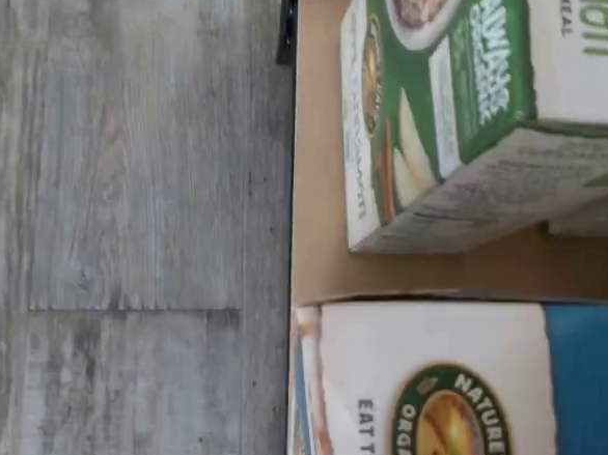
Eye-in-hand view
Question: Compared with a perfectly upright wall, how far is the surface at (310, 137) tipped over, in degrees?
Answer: Around 85 deg.

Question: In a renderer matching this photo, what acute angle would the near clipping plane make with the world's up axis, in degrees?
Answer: Around 77 deg.

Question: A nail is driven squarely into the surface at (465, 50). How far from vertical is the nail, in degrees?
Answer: Around 88 deg.

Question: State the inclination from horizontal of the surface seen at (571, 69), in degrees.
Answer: Around 3 deg.

